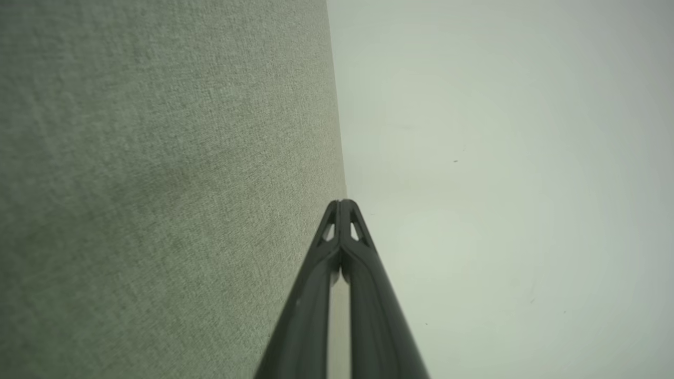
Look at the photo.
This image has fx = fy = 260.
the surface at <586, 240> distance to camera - 57.5 centimetres.
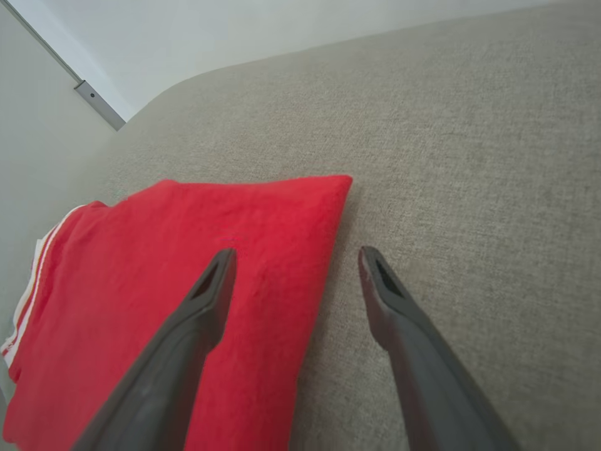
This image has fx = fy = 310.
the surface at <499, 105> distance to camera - 14.5 centimetres.
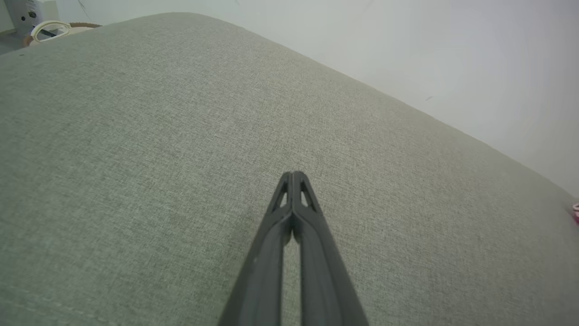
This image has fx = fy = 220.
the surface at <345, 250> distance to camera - 15.6 centimetres.
